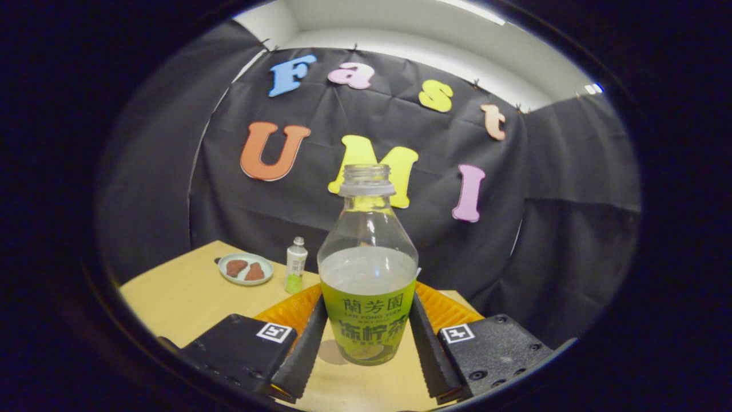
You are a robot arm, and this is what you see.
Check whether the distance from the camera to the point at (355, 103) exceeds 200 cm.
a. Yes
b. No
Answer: b. No
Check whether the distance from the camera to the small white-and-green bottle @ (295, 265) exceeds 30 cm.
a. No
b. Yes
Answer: b. Yes
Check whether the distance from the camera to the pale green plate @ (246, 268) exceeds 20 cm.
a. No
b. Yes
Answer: b. Yes
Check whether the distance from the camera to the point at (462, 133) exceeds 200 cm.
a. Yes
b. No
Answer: b. No
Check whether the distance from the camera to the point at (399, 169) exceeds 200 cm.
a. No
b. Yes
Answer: a. No
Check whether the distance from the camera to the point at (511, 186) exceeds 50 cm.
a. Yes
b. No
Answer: a. Yes
